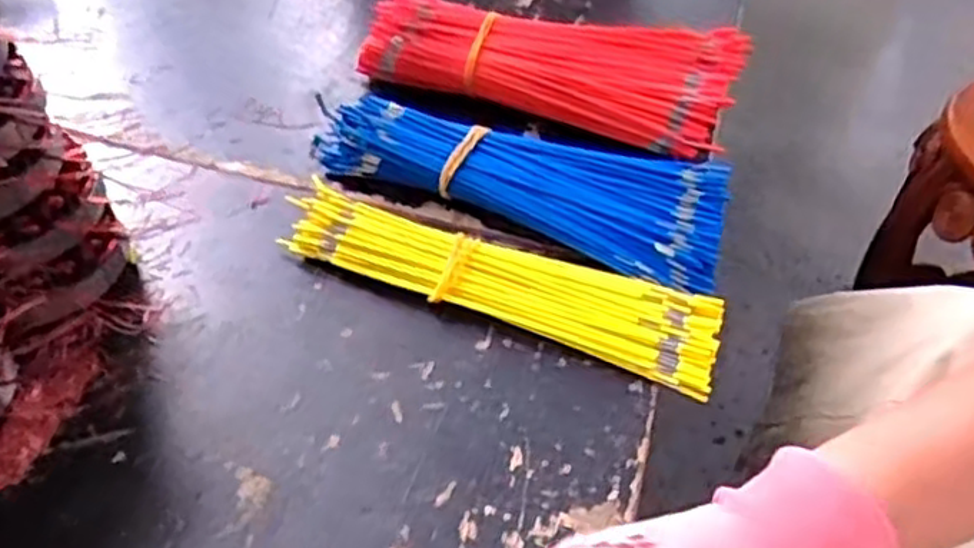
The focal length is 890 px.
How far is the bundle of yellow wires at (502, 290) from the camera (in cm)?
48.3
